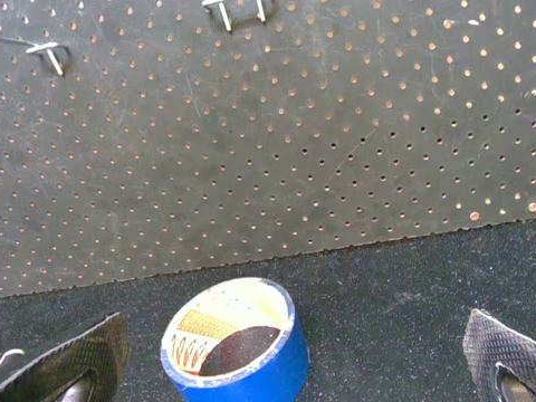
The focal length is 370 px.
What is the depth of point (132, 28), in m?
0.299
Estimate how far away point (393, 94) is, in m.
0.296
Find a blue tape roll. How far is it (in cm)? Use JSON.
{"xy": [269, 380], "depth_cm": 22.7}
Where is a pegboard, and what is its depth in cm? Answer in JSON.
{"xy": [351, 123], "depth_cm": 30.9}
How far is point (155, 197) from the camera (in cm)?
36.2
